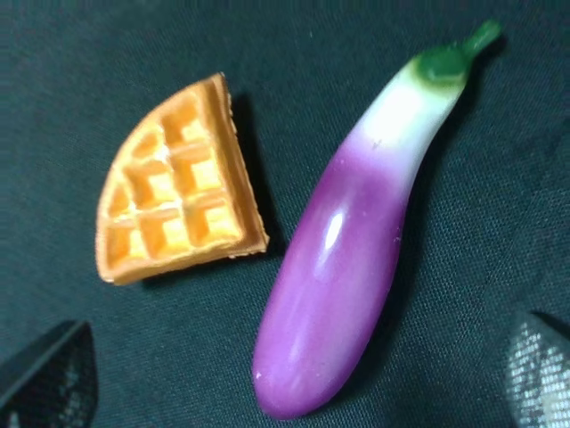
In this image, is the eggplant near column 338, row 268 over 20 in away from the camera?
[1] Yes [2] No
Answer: [2]
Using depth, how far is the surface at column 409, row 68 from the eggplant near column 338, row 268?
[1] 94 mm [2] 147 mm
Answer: [1]
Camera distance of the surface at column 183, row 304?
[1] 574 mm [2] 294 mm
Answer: [2]
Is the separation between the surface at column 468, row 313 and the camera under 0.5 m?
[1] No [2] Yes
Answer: [2]
